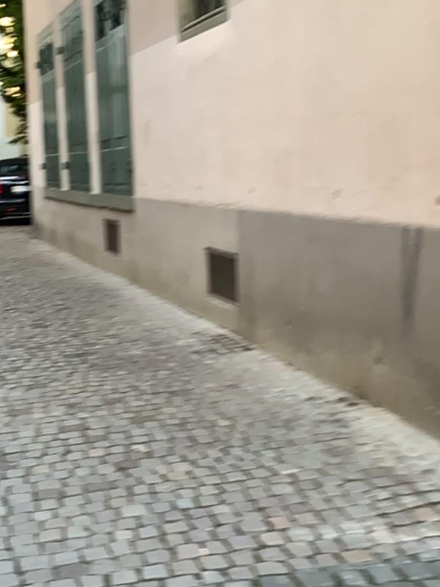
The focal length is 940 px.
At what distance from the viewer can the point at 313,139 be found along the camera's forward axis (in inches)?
195

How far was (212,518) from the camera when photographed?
130 inches

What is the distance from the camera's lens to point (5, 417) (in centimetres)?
459

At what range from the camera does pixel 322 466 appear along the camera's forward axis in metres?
3.77

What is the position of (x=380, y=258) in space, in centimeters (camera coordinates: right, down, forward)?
(75, -16, 443)

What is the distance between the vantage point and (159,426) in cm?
439

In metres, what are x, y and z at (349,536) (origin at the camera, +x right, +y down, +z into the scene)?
(0.43, 0.80, 3.09)

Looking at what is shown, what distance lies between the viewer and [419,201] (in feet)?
13.4

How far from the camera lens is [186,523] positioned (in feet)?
10.7

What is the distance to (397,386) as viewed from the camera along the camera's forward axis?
4.30m

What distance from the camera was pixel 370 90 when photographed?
4.39 m
